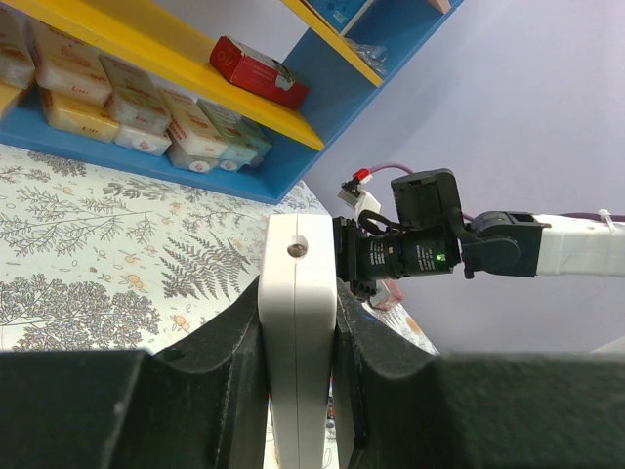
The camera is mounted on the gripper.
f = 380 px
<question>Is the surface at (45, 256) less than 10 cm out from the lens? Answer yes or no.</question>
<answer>No.</answer>
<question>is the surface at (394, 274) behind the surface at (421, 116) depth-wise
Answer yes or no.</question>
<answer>No.</answer>
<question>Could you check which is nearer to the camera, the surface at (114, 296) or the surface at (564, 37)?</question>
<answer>The surface at (114, 296) is nearer the lens.</answer>
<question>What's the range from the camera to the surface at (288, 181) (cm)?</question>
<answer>67 cm or so.</answer>
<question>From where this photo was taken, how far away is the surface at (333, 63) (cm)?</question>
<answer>Maybe 63 cm.</answer>
